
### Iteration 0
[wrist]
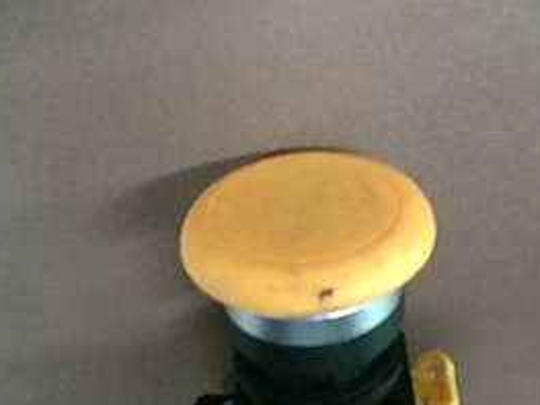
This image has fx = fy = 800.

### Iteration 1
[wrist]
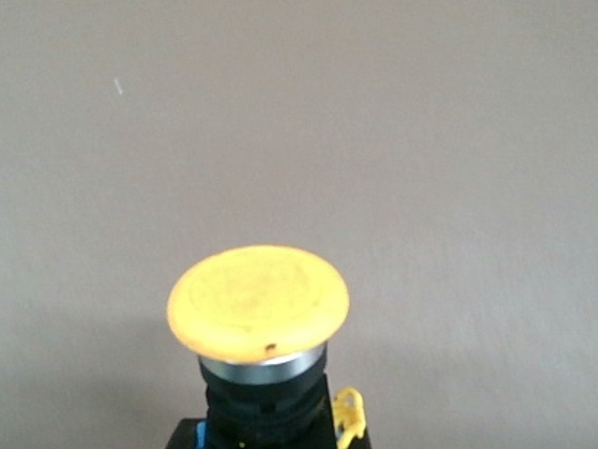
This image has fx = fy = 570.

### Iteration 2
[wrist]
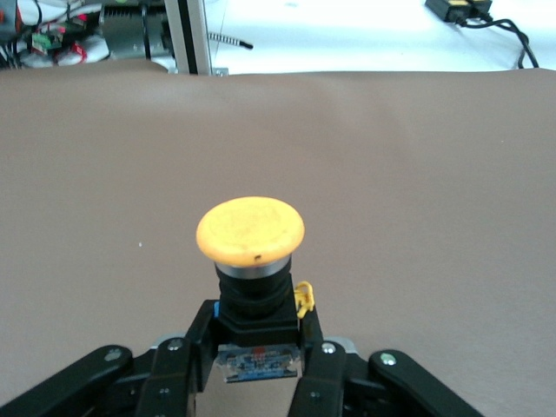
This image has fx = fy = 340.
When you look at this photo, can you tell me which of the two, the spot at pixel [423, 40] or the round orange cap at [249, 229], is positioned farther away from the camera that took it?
the spot at pixel [423, 40]
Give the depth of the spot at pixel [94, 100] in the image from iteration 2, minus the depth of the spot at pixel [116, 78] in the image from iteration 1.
12.8 cm
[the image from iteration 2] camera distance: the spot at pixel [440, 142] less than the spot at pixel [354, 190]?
nope
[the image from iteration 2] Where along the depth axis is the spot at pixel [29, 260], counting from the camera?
~25.1 cm
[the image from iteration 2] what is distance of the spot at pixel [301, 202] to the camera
~29.8 cm
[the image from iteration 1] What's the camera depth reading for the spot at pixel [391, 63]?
~28.6 cm
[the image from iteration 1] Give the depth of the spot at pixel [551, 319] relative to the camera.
~26.4 cm
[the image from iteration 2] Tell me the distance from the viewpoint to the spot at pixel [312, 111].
~39.5 cm
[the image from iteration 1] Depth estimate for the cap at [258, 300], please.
~11.7 cm
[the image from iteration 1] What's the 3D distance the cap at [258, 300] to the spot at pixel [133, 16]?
~20.9 cm
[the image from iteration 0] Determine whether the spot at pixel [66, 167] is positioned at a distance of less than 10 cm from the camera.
nope
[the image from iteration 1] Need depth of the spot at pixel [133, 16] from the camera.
~27.7 cm
